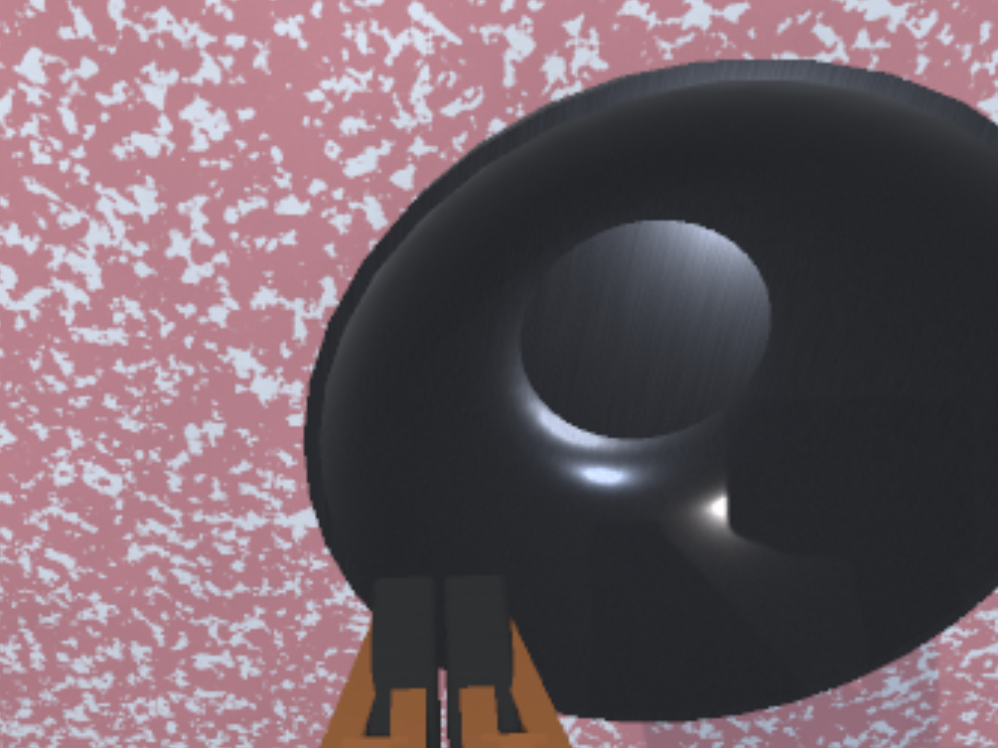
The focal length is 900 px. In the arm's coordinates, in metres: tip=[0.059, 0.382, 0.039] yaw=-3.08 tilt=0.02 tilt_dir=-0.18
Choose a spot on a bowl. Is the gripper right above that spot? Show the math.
Bowl: at (719, 382)
Going straight down, the gripper lands at: (440, 248)
Gap right in the image ≈ 0.067 m
Gap up in the image ≈ -0.044 m
Image right, in the arm's axes = (cos(yaw), sin(yaw)) = (cos(-3.08), sin(-3.08)) = (-0.998, -0.062)
Image up, in the arm's axes = (-sin(yaw), cos(yaw)) = (0.062, -0.998)
Move = gap right × image right + gap up × image up = 0.067 × (-0.998, -0.062) + (-0.044) × (0.062, -0.998) = (-0.070, 0.040) m
Goal = tip + move = (0.059, 0.382) + (-0.070, 0.040) = (-0.011, 0.422) m
Distance to move = √((-0.070)² + 0.040²) = 0.081 m
Lined up (within 0.02 m)? 0.081 ≥ 0.02, so no
